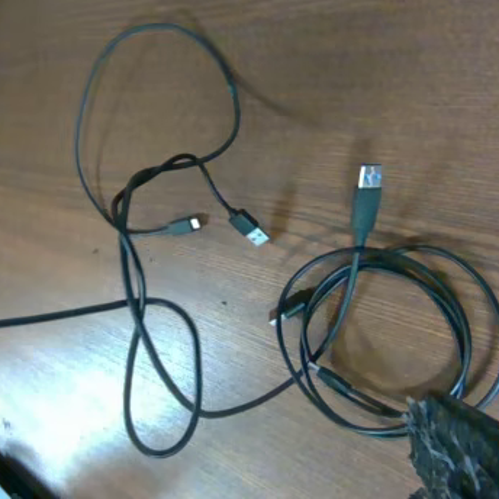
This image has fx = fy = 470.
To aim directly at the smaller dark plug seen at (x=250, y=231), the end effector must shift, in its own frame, down.
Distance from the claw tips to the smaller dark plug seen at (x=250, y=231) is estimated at 258 millimeters.
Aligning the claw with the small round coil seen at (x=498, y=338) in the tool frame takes 161 millimeters right and 80 millimeters down.
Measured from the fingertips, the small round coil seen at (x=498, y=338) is 223 millimeters away.
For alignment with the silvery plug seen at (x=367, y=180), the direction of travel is right.
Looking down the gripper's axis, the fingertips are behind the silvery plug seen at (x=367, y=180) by 195 millimeters.
